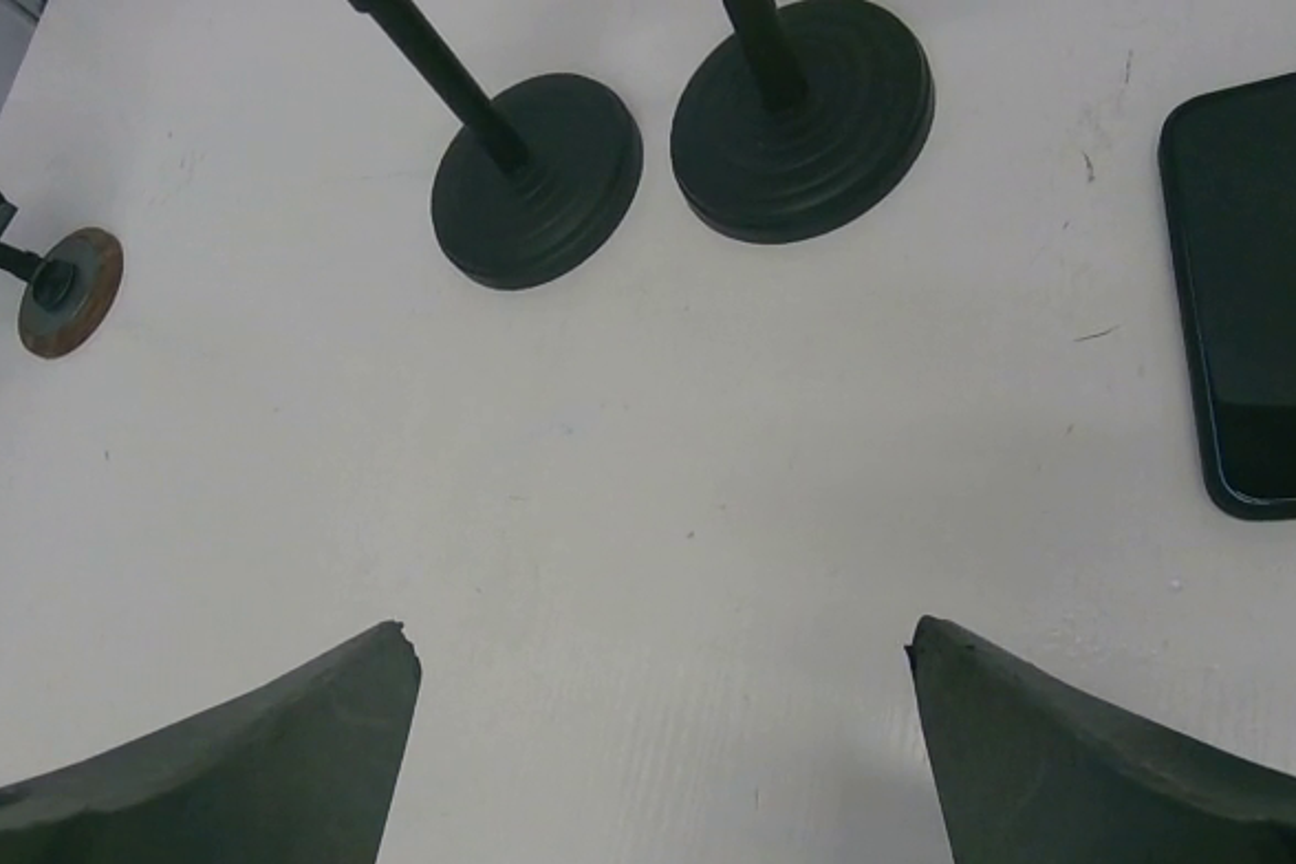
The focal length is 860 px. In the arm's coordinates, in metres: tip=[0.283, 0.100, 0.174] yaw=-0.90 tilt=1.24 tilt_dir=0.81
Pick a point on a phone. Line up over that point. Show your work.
Phone: at (1270, 159)
Where the gripper would land: (859, 734)
Gap right in the picture ≈ 0.151 m
Gap up in the picture ≈ 0.175 m
Picture right, in the arm's axes = (cos(yaw), sin(yaw)) = (cos(-0.90), sin(-0.90)) = (0.622, -0.783)
Picture up, in the arm's axes = (-sin(yaw), cos(yaw)) = (0.783, 0.622)
Move = gap right * picture right + gap up * picture up = 0.151 * (0.622, -0.783) + 0.175 * (0.783, 0.622) = (0.231, -0.009) m
Target = tip + move = (0.283, 0.100) + (0.231, -0.009) = (0.514, 0.091) m
Length of the move = sqrt(0.231^2 + (-0.009)^2) = 0.231 m
Already lined up (within 0.02 m)? 0.231 >= 0.02, so no
